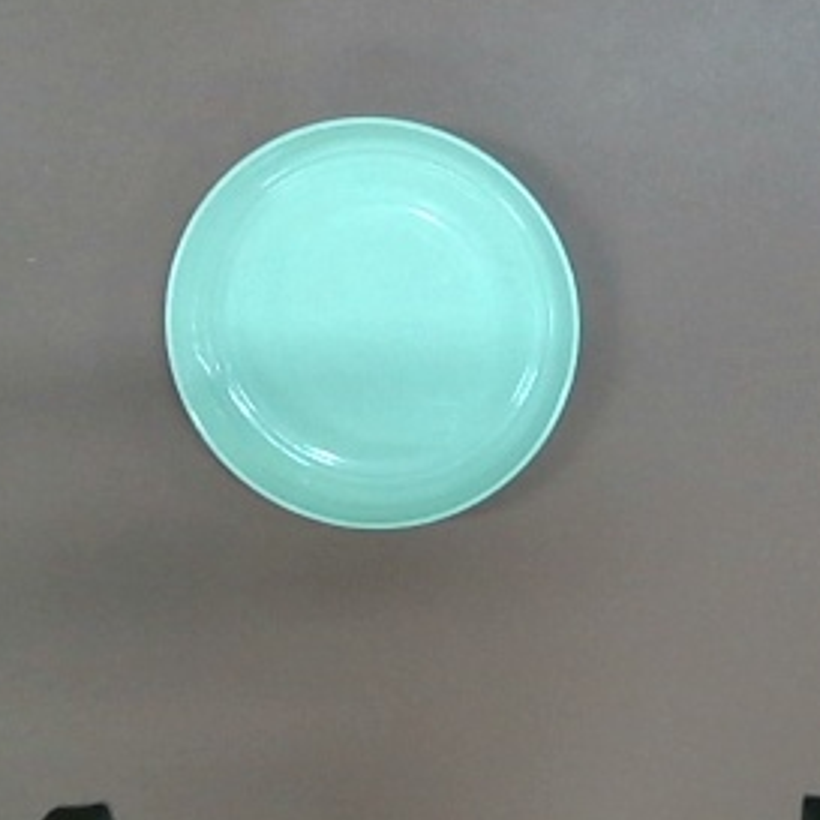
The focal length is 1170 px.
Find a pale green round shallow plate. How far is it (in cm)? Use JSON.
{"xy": [370, 286], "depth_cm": 57.4}
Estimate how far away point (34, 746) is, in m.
0.62
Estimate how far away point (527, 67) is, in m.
0.56
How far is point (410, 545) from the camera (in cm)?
60.1
